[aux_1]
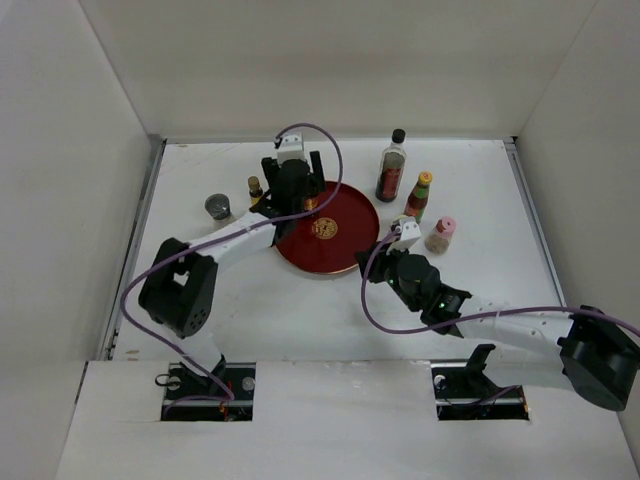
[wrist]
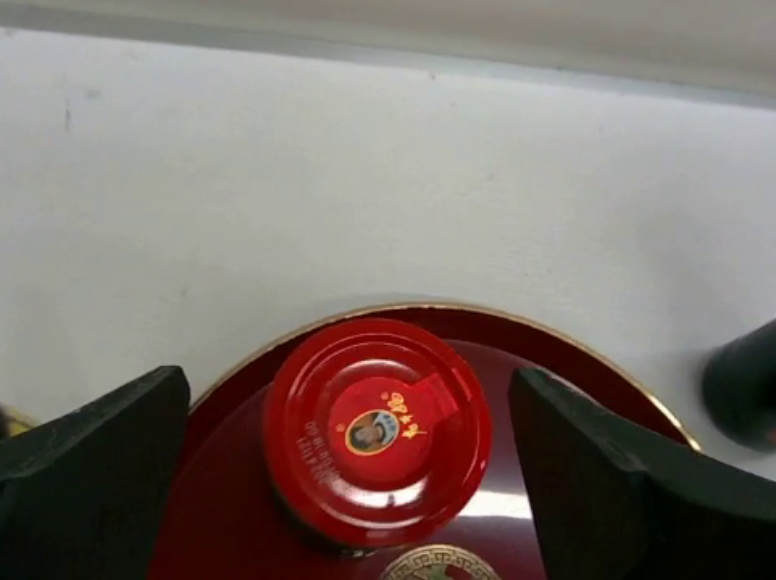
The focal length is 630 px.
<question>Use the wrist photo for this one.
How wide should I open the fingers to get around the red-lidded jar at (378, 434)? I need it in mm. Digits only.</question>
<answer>66</answer>
